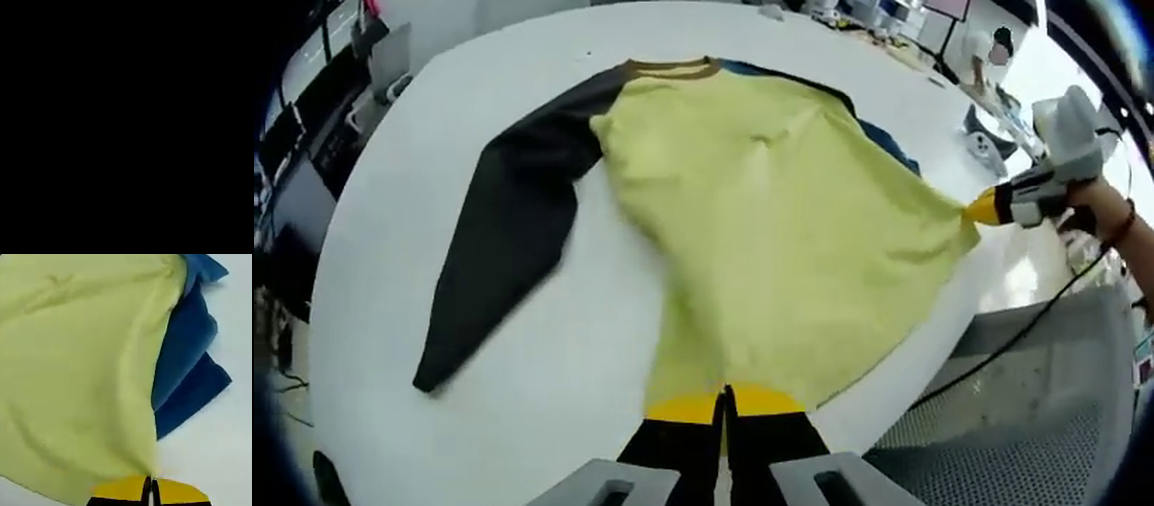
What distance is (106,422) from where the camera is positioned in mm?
148

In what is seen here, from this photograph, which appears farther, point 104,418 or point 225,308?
point 225,308

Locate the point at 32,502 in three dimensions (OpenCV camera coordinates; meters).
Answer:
(-0.073, 0.092, 0.136)

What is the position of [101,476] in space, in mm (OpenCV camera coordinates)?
(-17, 63, 133)

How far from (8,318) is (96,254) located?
14.3 centimetres

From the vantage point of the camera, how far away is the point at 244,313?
0.217m

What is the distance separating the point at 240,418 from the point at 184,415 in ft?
0.164

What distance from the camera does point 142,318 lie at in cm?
17.9

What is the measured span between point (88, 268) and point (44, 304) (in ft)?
0.217

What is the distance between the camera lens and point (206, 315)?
17.8 cm

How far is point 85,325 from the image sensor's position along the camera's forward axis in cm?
19.4

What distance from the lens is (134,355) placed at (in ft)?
0.535

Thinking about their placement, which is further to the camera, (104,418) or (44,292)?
(44,292)

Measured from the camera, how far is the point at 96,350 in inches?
6.99

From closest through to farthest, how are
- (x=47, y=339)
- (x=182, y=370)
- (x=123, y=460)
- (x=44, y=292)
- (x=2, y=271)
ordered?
1. (x=123, y=460)
2. (x=182, y=370)
3. (x=47, y=339)
4. (x=44, y=292)
5. (x=2, y=271)

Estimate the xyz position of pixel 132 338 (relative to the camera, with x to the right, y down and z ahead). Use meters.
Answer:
(0.005, -0.033, 0.170)

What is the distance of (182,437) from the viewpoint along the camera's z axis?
0.158 m

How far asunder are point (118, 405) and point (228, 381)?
9.6cm

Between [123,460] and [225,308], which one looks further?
[225,308]

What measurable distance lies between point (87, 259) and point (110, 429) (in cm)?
22.0

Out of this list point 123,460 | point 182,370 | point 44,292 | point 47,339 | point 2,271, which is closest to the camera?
point 123,460

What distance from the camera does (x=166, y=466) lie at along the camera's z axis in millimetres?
148

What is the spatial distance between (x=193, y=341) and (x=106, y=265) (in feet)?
0.465
